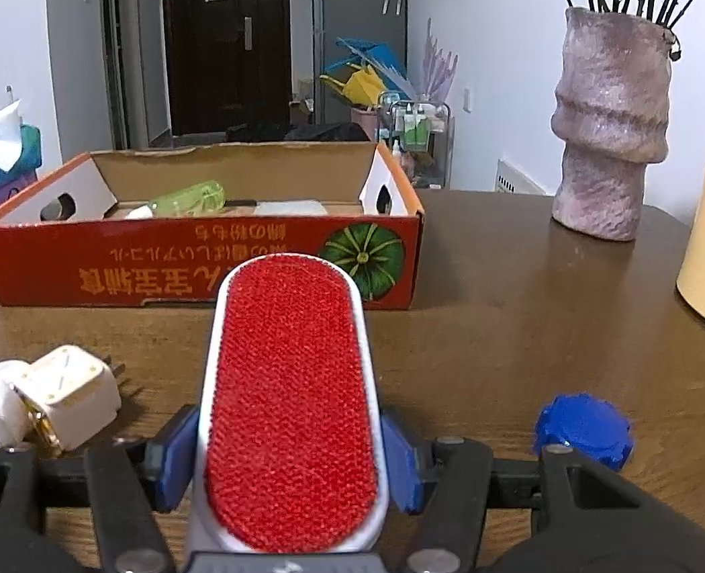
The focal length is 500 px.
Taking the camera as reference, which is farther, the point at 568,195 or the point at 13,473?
the point at 568,195

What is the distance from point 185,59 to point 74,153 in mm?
2072

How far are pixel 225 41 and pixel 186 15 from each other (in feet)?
1.53

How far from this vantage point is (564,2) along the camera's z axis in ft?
3.14

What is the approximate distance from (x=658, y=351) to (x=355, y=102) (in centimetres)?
247.1

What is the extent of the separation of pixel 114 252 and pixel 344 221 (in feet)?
0.51

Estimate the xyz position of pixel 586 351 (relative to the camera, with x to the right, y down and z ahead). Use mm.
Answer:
(161, 43, 313)

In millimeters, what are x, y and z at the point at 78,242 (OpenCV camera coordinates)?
(-185, -31, 303)

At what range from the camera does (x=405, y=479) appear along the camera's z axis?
0.10 metres

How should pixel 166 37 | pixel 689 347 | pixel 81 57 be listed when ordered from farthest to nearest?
1. pixel 166 37
2. pixel 81 57
3. pixel 689 347

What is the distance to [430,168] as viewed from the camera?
6.633 ft

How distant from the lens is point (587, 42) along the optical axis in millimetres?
420

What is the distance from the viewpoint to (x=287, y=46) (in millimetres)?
4194

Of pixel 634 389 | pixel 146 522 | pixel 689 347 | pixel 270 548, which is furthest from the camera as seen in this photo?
pixel 689 347

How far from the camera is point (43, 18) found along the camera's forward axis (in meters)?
1.99

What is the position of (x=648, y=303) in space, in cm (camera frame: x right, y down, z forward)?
(25.6, 1.3, 37.5)

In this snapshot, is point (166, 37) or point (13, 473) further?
point (166, 37)

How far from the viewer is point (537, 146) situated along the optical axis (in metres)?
1.22

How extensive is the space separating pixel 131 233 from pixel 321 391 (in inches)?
8.95

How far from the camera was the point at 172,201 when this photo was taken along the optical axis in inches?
18.11

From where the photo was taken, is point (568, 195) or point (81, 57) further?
point (81, 57)

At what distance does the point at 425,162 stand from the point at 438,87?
405 mm

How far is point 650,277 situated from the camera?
42.3 centimetres
